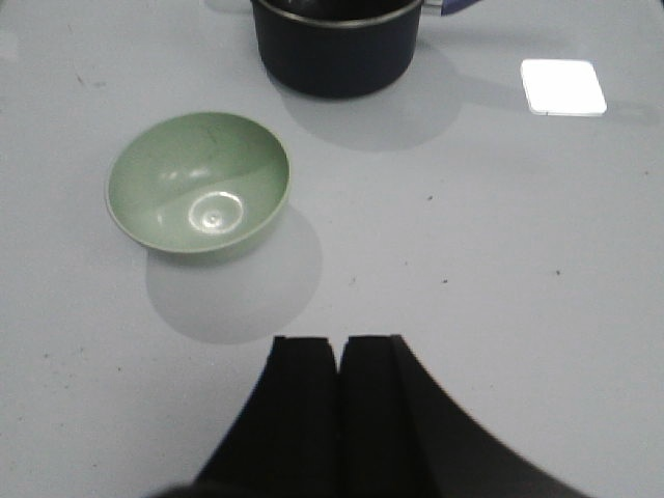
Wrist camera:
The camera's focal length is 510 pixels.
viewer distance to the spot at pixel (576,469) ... 32.4 centimetres.
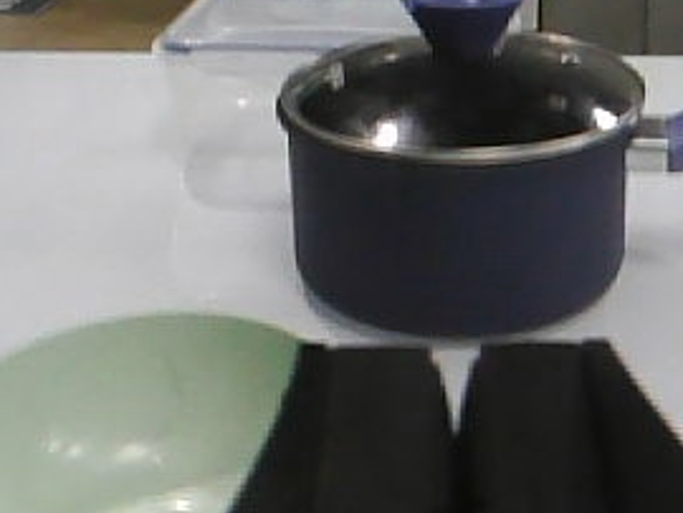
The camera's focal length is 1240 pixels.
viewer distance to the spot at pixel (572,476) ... 9.6 centimetres.
